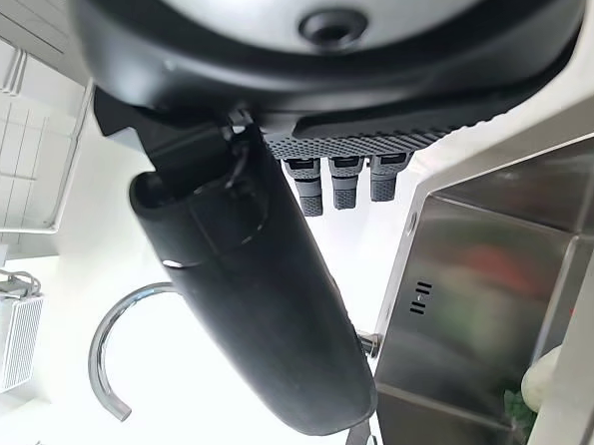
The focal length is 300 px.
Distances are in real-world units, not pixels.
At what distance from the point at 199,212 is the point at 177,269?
1.4cm

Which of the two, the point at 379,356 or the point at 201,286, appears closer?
the point at 201,286

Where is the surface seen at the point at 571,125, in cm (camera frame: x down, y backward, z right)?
(-4.9, -14.9, 13.9)

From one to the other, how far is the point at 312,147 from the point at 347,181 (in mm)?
80

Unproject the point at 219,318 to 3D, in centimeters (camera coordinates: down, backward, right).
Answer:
(2.1, -6.4, -1.7)

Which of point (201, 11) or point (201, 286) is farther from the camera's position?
point (201, 286)

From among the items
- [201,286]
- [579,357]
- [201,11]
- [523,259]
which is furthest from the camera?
[523,259]

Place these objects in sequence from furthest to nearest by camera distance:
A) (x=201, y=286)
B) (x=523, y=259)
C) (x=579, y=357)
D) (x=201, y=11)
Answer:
(x=523, y=259)
(x=579, y=357)
(x=201, y=286)
(x=201, y=11)

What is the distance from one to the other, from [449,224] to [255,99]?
388 mm

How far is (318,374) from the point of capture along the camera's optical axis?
2.80 inches

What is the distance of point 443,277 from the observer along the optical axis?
0.38 m

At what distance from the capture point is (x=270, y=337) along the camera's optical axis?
66mm

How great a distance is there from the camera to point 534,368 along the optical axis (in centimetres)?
34.3

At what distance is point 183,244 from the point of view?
0.06m

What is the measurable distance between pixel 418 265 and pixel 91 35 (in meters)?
0.40

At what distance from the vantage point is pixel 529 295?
1.181 ft

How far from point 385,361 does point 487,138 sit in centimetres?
29.7

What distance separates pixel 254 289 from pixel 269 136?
3.5 cm

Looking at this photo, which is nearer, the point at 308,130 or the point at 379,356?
the point at 308,130

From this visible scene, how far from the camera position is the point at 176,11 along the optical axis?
42 millimetres

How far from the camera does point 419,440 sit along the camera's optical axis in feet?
1.15

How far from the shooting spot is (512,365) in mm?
360

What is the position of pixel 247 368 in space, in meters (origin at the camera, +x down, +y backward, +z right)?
(0.035, -0.070, -0.012)
